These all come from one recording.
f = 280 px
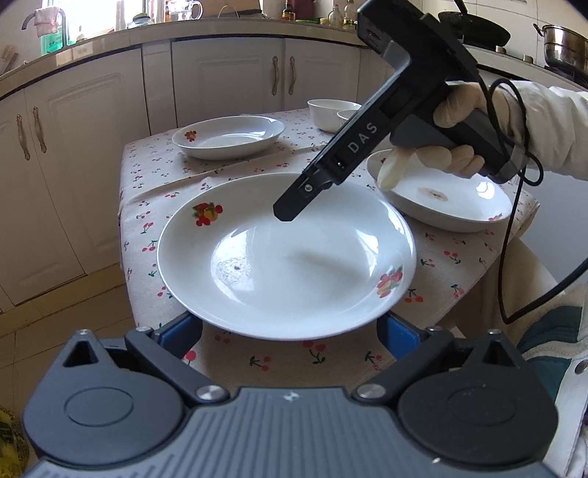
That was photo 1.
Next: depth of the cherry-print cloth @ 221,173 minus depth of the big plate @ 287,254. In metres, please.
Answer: About 0.134 m
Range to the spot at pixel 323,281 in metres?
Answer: About 0.178 m
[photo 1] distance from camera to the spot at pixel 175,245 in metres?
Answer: About 0.183 m
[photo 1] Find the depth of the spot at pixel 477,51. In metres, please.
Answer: About 0.496 m
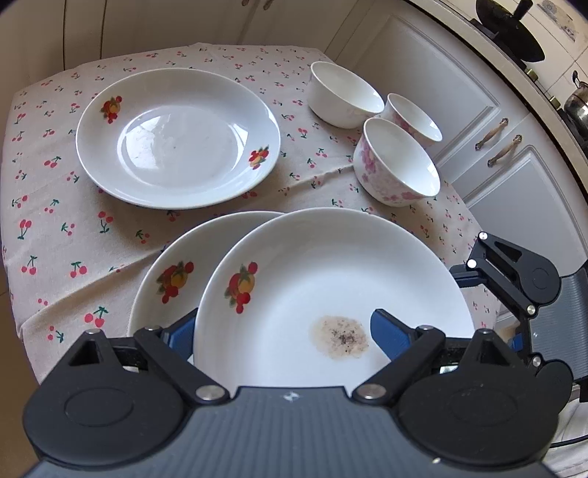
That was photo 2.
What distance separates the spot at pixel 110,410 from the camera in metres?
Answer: About 0.045 m
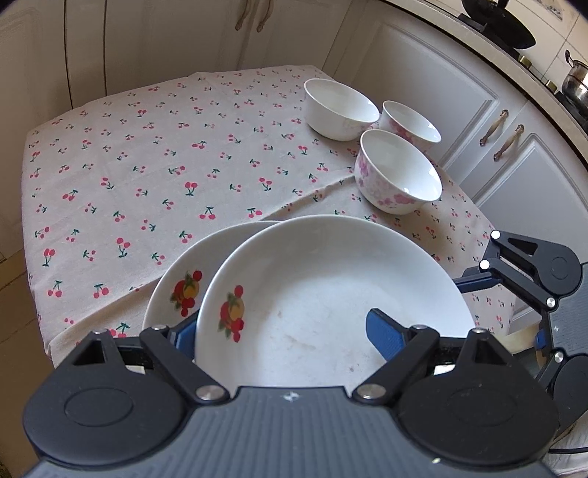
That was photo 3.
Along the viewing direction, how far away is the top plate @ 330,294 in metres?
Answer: About 0.175 m
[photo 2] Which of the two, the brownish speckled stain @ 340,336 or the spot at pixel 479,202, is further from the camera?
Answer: The spot at pixel 479,202
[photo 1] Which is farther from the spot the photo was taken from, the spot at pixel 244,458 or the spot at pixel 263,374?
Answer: The spot at pixel 263,374
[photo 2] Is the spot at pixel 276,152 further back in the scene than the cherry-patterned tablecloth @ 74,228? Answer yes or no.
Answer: Yes
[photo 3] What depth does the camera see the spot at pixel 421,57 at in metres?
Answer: About 0.605 m
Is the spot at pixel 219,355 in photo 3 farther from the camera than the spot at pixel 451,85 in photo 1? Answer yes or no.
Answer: No
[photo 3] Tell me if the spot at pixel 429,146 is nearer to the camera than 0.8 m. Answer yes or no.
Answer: Yes
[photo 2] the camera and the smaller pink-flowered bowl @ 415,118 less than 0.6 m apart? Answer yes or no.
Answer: Yes
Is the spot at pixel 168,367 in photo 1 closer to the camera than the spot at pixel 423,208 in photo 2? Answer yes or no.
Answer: Yes
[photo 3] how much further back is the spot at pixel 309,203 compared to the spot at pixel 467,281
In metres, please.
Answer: About 0.103 m
